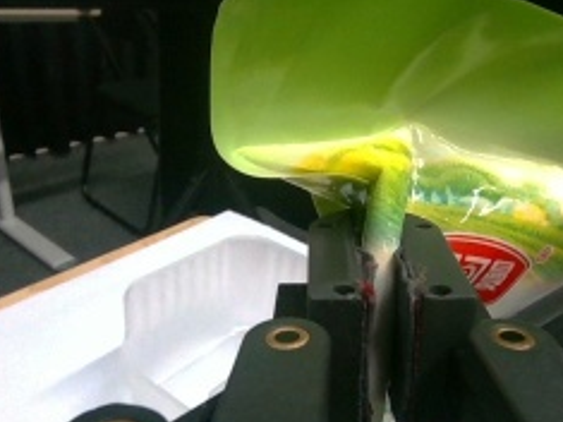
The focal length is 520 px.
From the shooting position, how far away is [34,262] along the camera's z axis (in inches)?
64.36

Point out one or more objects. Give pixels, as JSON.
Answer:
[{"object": "clear plastic tray", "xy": [200, 300]}]

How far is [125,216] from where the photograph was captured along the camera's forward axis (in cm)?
191.8

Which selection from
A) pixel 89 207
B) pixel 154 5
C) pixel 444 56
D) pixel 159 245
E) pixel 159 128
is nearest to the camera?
pixel 444 56

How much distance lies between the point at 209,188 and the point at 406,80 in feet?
5.204

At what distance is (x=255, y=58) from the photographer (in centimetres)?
10.3

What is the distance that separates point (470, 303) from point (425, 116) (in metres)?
0.048

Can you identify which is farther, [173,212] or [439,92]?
[173,212]

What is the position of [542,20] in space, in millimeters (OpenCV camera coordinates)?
(52, -38, 102)

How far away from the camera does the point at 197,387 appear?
39.5cm

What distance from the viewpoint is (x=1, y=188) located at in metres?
1.723

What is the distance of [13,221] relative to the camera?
5.761 feet

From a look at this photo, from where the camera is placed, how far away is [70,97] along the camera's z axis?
233.1cm

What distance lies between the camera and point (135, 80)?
6.392 feet

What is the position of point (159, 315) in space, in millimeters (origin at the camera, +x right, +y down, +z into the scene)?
(-88, 76, 380)

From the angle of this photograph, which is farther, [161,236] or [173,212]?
[173,212]

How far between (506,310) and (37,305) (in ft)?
1.431

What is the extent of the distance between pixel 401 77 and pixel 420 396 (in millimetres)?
64
